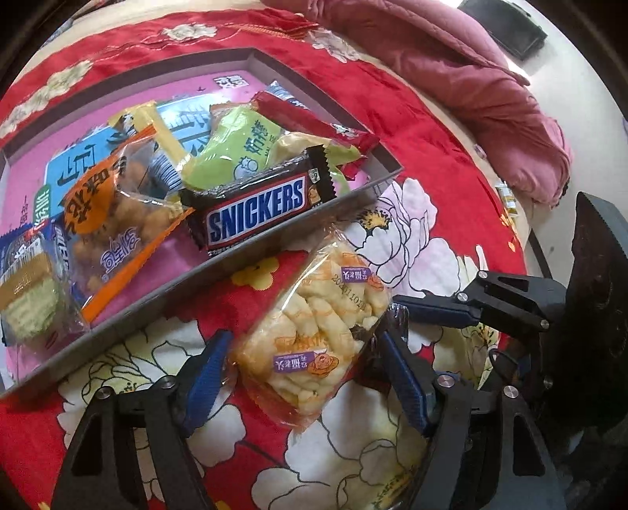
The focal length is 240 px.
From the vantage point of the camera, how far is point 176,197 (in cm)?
9.9

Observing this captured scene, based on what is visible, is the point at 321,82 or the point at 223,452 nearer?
the point at 223,452

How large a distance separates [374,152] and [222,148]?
0.353 ft

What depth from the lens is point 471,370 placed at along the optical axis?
14.7cm

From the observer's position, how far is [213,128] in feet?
0.441

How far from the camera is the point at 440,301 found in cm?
13.2

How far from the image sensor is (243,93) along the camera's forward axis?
182mm

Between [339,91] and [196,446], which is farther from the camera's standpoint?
[339,91]

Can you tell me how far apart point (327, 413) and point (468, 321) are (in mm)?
97

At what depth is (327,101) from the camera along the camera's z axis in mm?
168

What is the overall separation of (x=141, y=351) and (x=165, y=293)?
0.041 m

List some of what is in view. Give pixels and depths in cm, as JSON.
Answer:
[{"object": "red packet", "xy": [314, 117], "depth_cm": 14.7}, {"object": "orange packet", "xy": [118, 207], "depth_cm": 7.2}, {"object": "green packet", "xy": [239, 148], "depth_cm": 12.0}]

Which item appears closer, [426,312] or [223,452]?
[223,452]

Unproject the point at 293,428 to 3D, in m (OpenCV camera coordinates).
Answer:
(-0.008, 0.078, 0.100)

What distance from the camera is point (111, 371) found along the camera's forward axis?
0.256ft

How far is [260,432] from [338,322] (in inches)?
2.62

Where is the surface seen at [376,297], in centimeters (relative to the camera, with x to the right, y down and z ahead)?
(3.3, 1.4, 11.3)

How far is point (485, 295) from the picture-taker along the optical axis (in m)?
0.124
